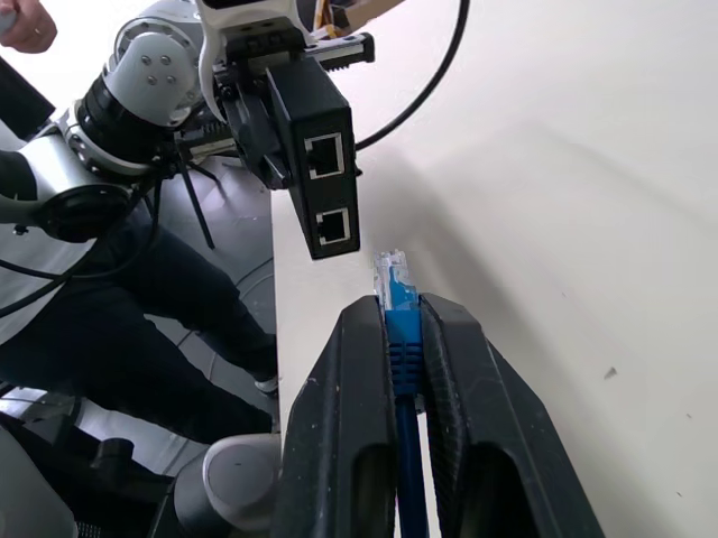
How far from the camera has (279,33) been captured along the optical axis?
17.3 centimetres

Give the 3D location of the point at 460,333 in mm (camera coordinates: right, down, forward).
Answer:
(18, 11, 75)

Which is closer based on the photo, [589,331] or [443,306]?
[443,306]

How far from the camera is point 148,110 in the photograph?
25.5cm

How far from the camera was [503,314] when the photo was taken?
23.5 centimetres

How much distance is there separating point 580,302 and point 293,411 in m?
0.197

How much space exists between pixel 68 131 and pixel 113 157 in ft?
0.101

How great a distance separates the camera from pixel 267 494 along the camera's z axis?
1.213 feet

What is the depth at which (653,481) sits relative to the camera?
160 millimetres

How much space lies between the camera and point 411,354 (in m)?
0.086

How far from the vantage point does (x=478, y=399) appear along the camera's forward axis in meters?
0.063

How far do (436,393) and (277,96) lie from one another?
103 mm

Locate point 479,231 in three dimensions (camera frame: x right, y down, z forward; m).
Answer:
(0.081, -0.024, 0.284)

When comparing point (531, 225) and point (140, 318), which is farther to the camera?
point (140, 318)

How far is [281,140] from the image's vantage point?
0.481 ft

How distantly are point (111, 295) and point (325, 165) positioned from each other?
648 millimetres

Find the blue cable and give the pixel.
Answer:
(401, 336)

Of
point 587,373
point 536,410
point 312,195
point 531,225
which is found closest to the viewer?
point 536,410
